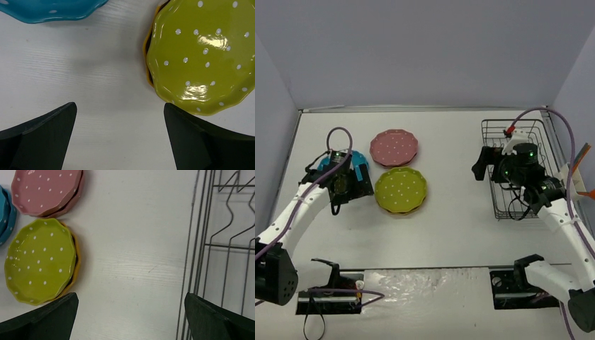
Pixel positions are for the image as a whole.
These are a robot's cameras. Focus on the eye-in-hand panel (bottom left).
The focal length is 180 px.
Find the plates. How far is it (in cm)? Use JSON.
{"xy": [40, 258], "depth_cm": 40.3}
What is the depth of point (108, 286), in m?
0.38
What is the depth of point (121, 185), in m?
0.40
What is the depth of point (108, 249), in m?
0.39
